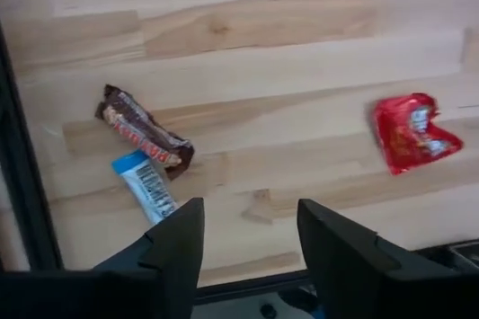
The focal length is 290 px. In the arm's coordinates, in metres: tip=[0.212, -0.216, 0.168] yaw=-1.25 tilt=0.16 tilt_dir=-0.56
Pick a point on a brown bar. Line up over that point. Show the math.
Brown bar: at (145, 139)
Going straight down, the gripper lands at: (213, 135)
Offset right in the picture ≈ -0.062 m
Offset up in the picture ≈ 0.002 m
Picture right, in the arm's axes = (cos(yaw), sin(yaw)) = (cos(-1.25), sin(-1.25)) = (0.315, -0.949)
Picture up, in the arm's axes = (-sin(yaw), cos(yaw)) = (0.949, 0.315)
Move = offset right × picture right + offset up × picture up = -0.062 × (0.315, -0.949) + 0.002 × (0.949, 0.315) = (-0.018, 0.059) m
Target = tip + move = (0.212, -0.216) + (-0.018, 0.059) = (0.194, -0.157) m
Distance to move = √((-0.018)² + 0.059²) = 0.062 m
Lined up to begin with (within 0.02 m)? 0.062 ≥ 0.02, so no
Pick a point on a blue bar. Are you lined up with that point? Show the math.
Blue bar: at (145, 183)
Going straight down, the gripper lands at: (213, 135)
Offset right in the picture ≈ -0.066 m
Offset up in the picture ≈ -0.041 m
Picture right, in the arm's axes = (cos(yaw), sin(yaw)) = (cos(-1.25), sin(-1.25)) = (0.315, -0.949)
Picture up, in the arm's axes = (-sin(yaw), cos(yaw)) = (0.949, 0.315)
Move = offset right × picture right + offset up × picture up = -0.066 × (0.315, -0.949) + (-0.041) × (0.949, 0.315) = (-0.060, 0.050) m
Target = tip + move = (0.212, -0.216) + (-0.060, 0.050) = (0.152, -0.166) m
Distance to move = √((-0.060)² + 0.050²) = 0.078 m
Lined up (within 0.02 m)? 0.078 ≥ 0.02, so no
